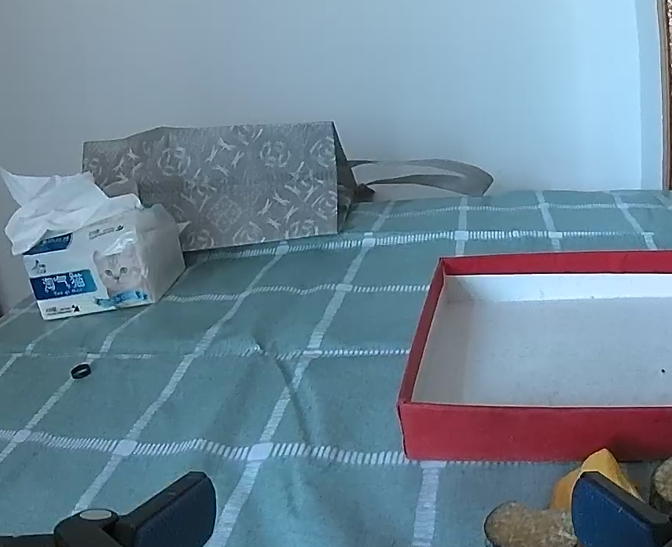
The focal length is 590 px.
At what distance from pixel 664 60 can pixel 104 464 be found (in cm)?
76.3

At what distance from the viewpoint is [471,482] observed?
0.249m

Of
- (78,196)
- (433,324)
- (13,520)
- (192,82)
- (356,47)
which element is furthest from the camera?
(192,82)

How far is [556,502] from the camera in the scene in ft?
0.695

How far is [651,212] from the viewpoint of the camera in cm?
57.3

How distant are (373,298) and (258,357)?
0.112 metres

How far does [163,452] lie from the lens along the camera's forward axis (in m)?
0.305

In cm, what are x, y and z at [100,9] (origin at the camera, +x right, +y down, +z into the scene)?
(-40.1, -45.0, 86.7)

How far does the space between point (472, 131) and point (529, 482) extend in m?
0.672

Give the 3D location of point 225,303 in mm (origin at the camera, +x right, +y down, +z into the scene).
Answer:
(-94, 24, 493)

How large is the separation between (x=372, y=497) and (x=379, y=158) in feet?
2.222

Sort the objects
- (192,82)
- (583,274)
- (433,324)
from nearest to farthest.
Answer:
(433,324) < (583,274) < (192,82)

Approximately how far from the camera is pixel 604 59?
0.750 metres

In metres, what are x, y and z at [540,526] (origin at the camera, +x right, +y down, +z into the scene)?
(0.070, 0.086, 0.181)

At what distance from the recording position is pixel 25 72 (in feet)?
3.056

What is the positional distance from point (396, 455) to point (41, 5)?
39.60 inches

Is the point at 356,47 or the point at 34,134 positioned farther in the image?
the point at 34,134

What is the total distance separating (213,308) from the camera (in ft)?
1.595

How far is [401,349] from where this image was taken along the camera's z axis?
0.375 meters

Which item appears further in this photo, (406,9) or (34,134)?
(34,134)

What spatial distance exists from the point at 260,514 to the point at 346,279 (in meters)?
0.274

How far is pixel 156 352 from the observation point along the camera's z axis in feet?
1.393
